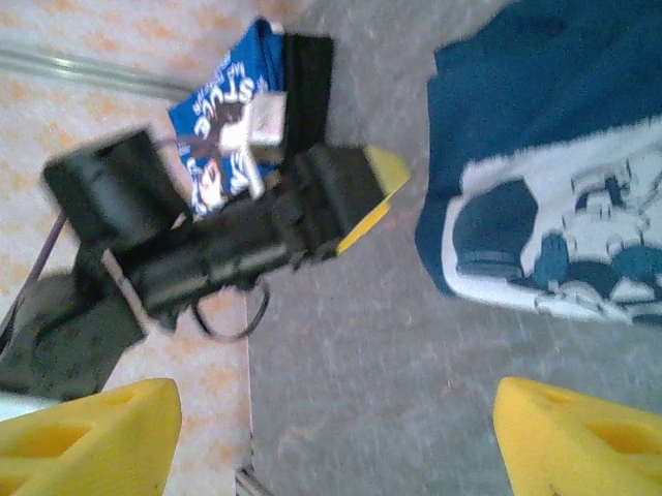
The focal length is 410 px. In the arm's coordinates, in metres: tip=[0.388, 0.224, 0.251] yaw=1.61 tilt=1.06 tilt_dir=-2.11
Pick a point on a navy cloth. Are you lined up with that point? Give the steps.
Navy cloth: at (554, 71)
Where the gripper would land if lowered vertically: (653, 322)
Error right in the picture ~ -0.049 m
Error up in the picture ~ 0.150 m
Picture right, in the arm's axes = (cos(yaw), sin(yaw)) = (cos(1.61), sin(1.61)) = (-0.039, 0.999)
Picture up, in the arm's axes = (-sin(yaw), cos(yaw)) = (-0.999, -0.039)
Move = error right * picture right + error up * picture up = -0.049 * (-0.039, 0.999) + 0.150 * (-0.999, -0.039) = (-0.148, -0.055) m
New position = tip + move = (0.388, 0.224) + (-0.148, -0.055) = (0.240, 0.169) m
Length of the move = sqrt((-0.148)**2 + (-0.055)**2) = 0.158 m
Lined up (within 0.02 m)? 0.158 >= 0.02, so no
